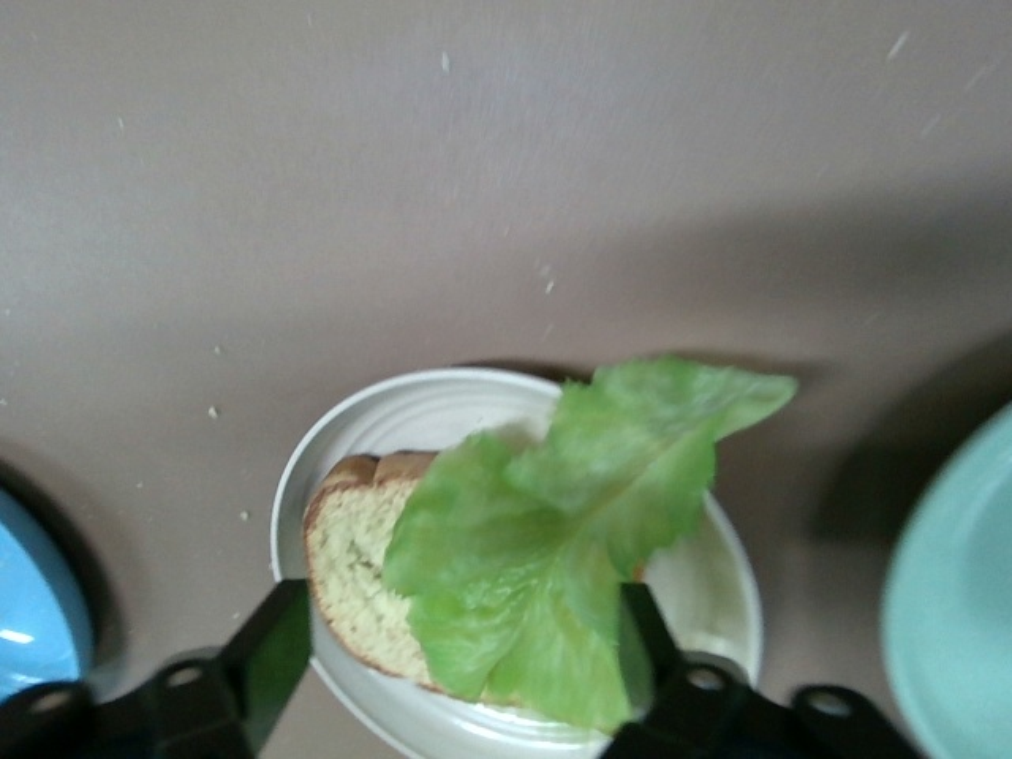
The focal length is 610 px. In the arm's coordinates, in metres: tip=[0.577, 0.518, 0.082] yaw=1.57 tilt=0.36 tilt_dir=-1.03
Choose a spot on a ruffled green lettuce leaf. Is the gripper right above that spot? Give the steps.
Ruffled green lettuce leaf: at (552, 539)
Where the gripper would land: (496, 559)
Gap right in the picture ≈ 0.016 m
Gap up in the picture ≈ 0.007 m
Picture right, in the arm's axes = (cos(yaw), sin(yaw)) = (cos(1.57), sin(1.57)) = (0.001, 1.000)
Picture up, in the arm's axes = (-sin(yaw), cos(yaw)) = (-1.000, 0.001)
Move = gap right × picture right + gap up × picture up = 0.016 × (0.001, 1.000) + 0.007 × (-1.000, 0.001) = (-0.007, 0.016) m
New position = tip + move = (0.577, 0.518) + (-0.007, 0.016) = (0.570, 0.534) m
Length of the move = √((-0.007)² + 0.016²) = 0.017 m
Lined up (within 0.02 m)? 0.017 < 0.02, so yes
